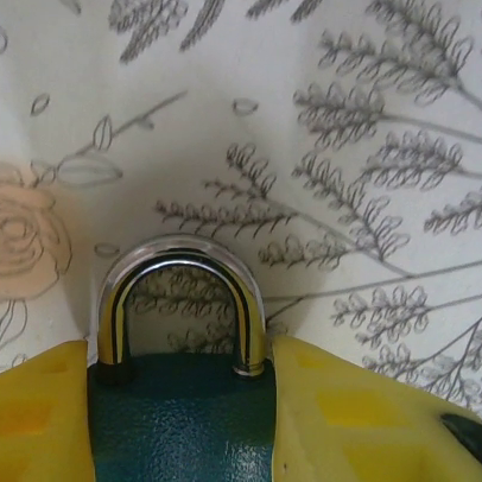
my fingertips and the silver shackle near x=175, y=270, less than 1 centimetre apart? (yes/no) No
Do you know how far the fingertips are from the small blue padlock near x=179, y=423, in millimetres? 13 millimetres, roughly.
